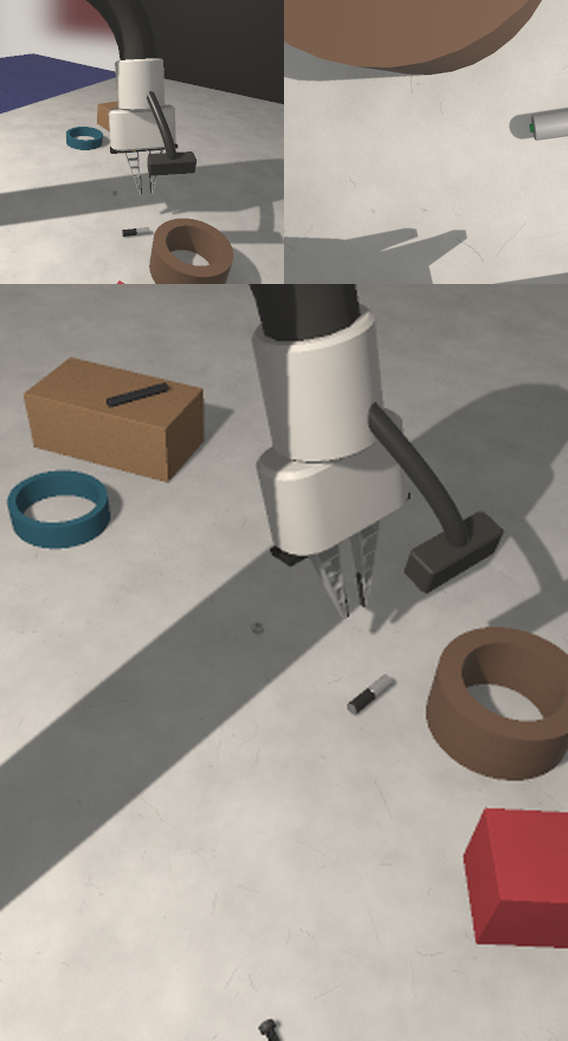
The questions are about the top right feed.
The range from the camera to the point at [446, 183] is 13.4 centimeters.
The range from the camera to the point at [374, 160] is 14.0 centimeters.
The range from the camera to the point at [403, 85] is 13.1 centimeters.
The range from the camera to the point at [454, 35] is 7.6 centimeters.
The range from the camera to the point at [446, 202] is 13.6 centimeters.
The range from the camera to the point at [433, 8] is 7.6 centimeters.
